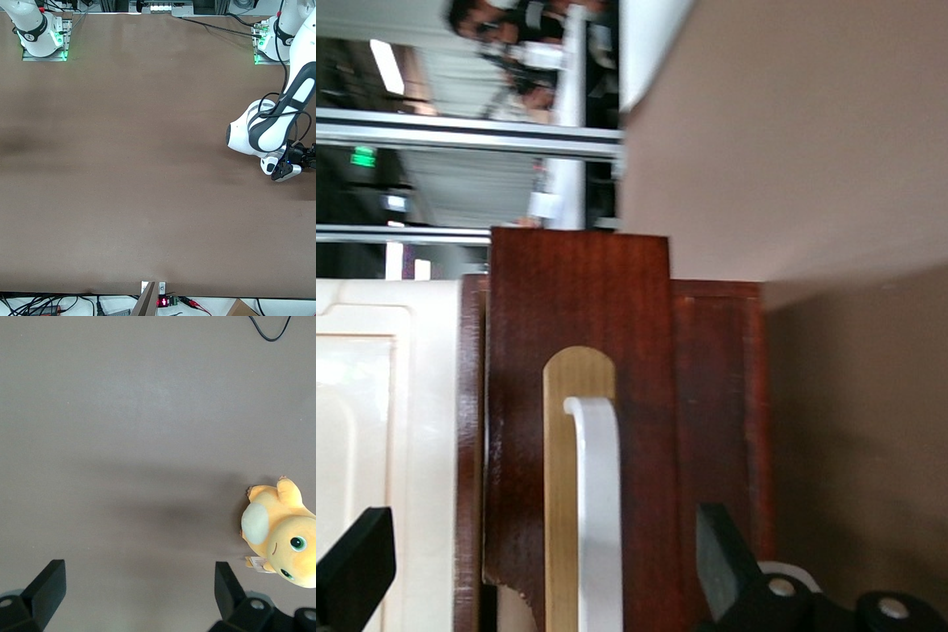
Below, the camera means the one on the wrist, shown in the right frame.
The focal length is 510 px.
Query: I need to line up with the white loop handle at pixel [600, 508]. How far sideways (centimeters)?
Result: For the white loop handle at pixel [600, 508]: 1.8 cm to the right.
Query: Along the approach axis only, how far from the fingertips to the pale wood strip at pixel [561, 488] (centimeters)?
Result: It's 2.1 cm.
